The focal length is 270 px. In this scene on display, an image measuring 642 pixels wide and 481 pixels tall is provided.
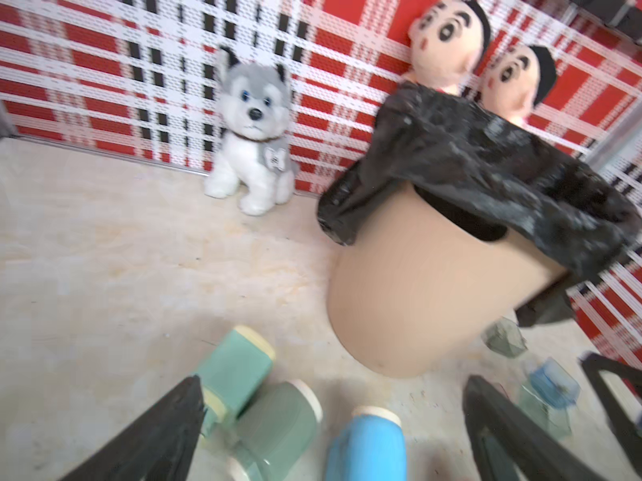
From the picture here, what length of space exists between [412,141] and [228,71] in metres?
0.349

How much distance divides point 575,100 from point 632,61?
0.100 metres

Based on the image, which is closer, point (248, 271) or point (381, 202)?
point (381, 202)

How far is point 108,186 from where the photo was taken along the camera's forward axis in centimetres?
45.9

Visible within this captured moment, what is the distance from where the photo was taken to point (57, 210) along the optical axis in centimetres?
40.1

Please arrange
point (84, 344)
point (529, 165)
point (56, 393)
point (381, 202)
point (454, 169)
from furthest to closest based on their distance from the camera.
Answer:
point (529, 165) > point (84, 344) > point (56, 393) > point (381, 202) > point (454, 169)

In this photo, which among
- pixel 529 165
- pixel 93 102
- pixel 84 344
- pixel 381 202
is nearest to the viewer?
pixel 381 202

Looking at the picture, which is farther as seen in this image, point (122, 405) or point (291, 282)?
point (291, 282)

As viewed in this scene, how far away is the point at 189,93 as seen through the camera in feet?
1.619

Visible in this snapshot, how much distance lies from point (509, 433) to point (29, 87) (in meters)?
0.718

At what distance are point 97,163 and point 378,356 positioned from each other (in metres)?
0.552

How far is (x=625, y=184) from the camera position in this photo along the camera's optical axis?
0.589 m

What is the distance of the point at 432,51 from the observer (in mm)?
388

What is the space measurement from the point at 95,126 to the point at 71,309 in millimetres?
360

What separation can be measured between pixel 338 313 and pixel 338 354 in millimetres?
52

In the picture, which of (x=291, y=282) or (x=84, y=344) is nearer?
(x=84, y=344)

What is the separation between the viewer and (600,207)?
0.796ft

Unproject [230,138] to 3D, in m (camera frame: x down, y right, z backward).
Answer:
(-0.163, -0.152, -0.463)

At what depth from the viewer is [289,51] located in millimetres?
463

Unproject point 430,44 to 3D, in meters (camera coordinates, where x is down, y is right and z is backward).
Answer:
(-0.269, 0.161, -0.387)

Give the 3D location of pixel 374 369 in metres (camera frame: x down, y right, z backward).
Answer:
(0.163, 0.073, -0.363)

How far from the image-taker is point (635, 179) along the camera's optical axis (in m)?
0.575

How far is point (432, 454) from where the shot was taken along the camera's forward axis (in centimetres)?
32.0
